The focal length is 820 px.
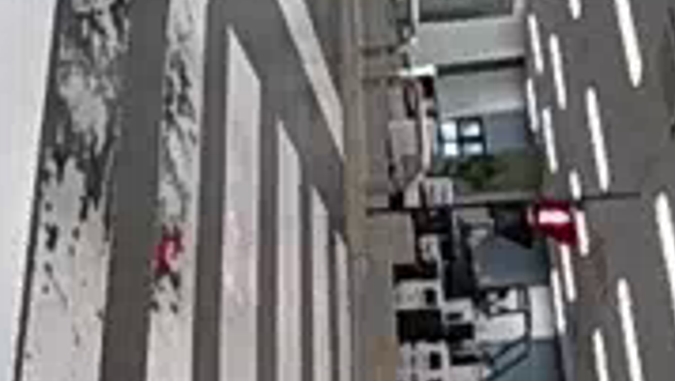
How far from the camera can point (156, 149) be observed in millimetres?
2908

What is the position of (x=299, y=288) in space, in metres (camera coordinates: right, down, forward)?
(-0.221, 0.576, 4.781)

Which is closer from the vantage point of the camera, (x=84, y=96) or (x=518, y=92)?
(x=84, y=96)

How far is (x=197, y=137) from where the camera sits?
334.2 cm

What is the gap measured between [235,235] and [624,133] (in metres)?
3.374

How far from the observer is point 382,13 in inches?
250.57

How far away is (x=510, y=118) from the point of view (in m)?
6.191

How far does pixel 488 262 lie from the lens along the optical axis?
6.148 metres

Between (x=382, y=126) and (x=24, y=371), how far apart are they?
15.116ft

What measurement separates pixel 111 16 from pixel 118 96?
0.836ft

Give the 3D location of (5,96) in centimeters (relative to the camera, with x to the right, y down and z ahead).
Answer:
(-22.9, -6.5, 56.7)

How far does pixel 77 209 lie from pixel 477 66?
14.691ft

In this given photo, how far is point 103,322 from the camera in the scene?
2.355 meters

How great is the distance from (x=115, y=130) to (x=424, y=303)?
3.967 meters

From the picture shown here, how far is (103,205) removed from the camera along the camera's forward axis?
2.437 m

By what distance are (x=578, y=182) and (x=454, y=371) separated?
167.0cm

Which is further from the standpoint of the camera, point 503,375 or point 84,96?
point 503,375

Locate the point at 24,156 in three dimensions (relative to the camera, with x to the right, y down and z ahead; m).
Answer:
(-0.223, -0.024, 0.584)

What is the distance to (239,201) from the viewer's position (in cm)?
379.6

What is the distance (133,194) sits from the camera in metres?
2.674
